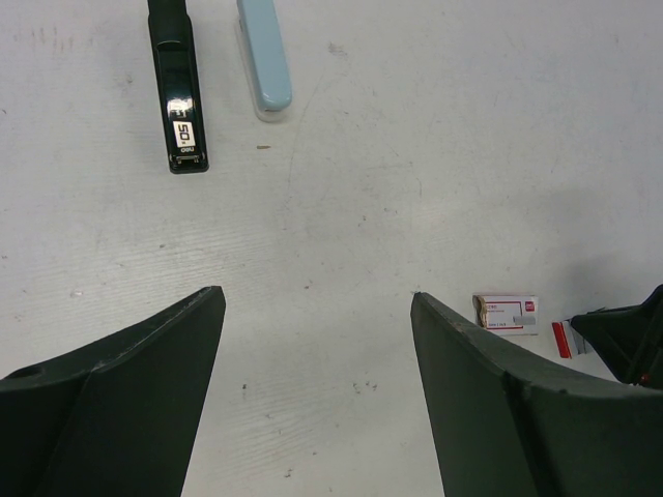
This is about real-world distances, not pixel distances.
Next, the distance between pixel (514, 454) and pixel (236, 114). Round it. around 35 centimeters
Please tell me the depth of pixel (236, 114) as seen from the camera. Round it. around 36 centimeters
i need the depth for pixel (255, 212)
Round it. around 36 centimeters
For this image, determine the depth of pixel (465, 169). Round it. around 42 centimeters
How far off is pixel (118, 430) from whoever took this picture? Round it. around 8 centimeters
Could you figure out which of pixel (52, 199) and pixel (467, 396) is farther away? pixel (52, 199)
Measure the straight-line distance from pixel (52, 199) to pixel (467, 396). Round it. around 34 centimeters
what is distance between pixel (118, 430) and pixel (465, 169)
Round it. around 40 centimeters
